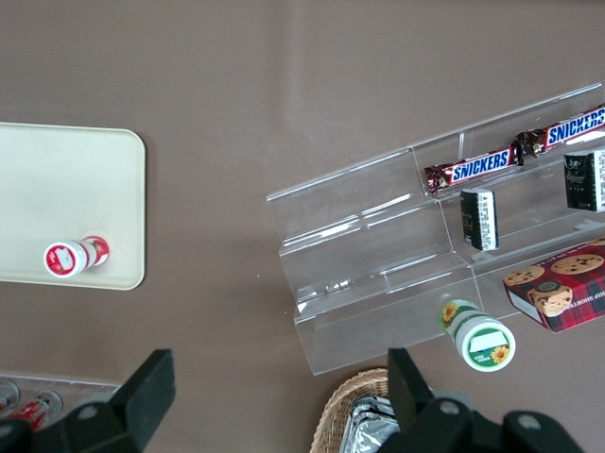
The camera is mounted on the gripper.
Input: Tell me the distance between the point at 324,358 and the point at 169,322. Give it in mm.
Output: approx. 283 mm
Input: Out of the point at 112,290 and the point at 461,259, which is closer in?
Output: the point at 461,259
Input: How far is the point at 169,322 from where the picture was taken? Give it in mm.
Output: approx. 620 mm
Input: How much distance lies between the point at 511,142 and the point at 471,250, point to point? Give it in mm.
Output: approx. 165 mm
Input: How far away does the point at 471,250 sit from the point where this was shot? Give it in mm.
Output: approx. 537 mm
